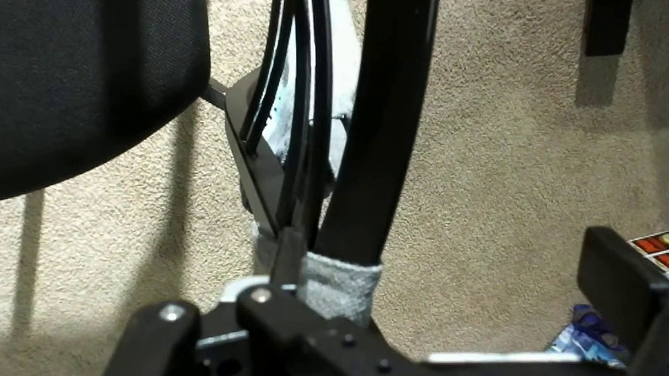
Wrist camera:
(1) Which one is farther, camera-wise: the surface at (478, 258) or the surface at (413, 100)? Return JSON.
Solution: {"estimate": "surface at (478, 258)"}
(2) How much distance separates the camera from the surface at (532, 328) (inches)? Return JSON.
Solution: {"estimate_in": 51.1}
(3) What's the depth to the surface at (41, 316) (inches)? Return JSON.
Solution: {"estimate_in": 44.6}
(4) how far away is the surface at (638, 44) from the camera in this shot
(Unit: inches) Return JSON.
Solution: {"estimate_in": 41.5}
